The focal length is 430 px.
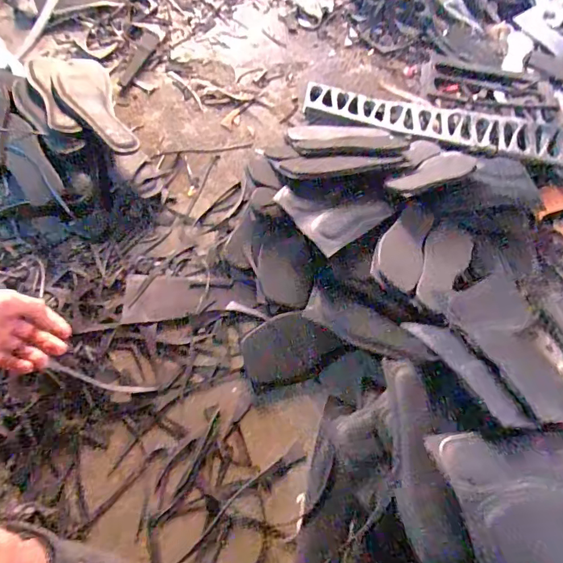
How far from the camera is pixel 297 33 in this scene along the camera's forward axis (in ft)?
3.828

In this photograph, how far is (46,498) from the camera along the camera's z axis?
57.1cm

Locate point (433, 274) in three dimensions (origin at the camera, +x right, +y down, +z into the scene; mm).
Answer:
(266, -16, 804)

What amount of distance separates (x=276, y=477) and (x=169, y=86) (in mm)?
832

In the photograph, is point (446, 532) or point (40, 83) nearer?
point (446, 532)

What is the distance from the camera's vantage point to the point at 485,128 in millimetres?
1060

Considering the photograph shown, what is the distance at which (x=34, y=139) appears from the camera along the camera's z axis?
72.7cm

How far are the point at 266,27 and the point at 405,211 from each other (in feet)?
2.333

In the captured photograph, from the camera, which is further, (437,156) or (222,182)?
(437,156)

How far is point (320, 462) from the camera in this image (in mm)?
663

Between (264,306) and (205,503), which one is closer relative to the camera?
(205,503)

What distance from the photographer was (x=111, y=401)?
64.1cm

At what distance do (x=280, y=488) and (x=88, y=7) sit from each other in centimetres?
111.3

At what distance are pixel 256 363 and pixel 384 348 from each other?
19.9cm

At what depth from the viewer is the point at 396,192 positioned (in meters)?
0.843

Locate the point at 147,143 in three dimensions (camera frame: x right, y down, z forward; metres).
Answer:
(-0.289, -0.299, 0.883)

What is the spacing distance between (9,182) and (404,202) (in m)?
0.734

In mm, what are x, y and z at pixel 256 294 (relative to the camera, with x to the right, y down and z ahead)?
(-44, 21, 755)

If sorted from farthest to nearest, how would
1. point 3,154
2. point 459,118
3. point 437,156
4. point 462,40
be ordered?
1. point 462,40
2. point 459,118
3. point 437,156
4. point 3,154

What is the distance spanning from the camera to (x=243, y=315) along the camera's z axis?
2.433 feet

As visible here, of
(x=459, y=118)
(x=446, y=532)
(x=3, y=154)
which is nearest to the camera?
(x=446, y=532)

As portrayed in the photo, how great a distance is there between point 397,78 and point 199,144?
58.9cm

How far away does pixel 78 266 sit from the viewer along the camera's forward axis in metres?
0.700
